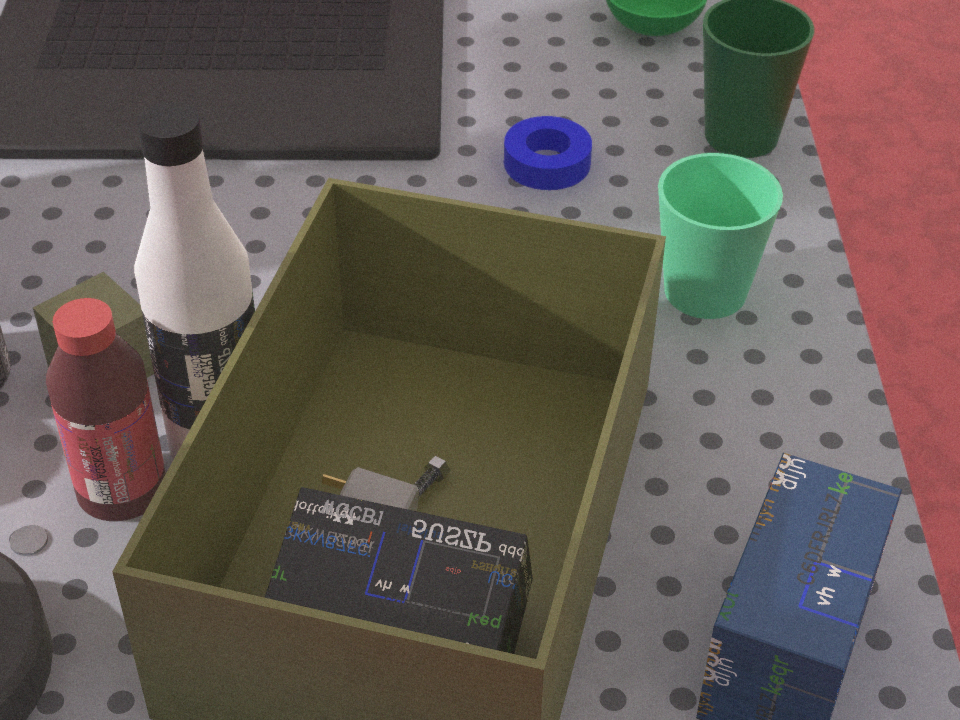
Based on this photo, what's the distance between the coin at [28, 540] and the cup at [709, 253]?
Straight line: 17 in.
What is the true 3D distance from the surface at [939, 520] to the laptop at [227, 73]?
Just about 37 in.
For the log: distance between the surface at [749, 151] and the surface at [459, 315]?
~12 in
